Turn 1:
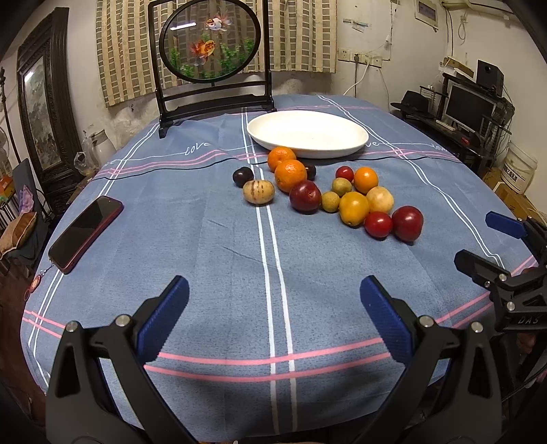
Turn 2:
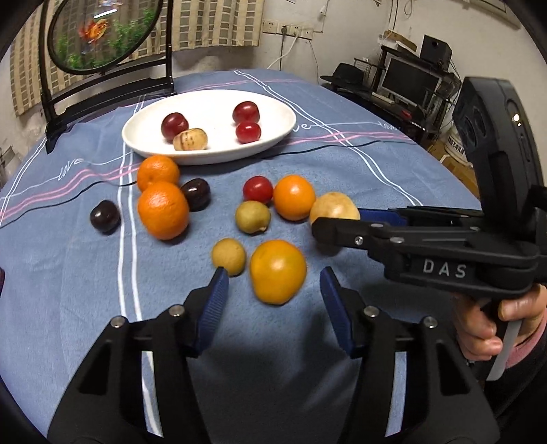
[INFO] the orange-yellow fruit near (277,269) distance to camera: 5 inches.
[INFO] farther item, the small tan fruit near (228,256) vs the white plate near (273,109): The white plate.
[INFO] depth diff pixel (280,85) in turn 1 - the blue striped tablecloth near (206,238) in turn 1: 35 inches.
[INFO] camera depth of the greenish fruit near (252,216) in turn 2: 6 inches.
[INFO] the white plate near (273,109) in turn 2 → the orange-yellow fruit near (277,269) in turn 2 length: 11 inches.
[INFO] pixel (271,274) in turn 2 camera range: 5 inches.
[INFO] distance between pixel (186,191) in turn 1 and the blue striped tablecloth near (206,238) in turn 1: 4 inches.
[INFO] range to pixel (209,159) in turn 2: 8 inches.
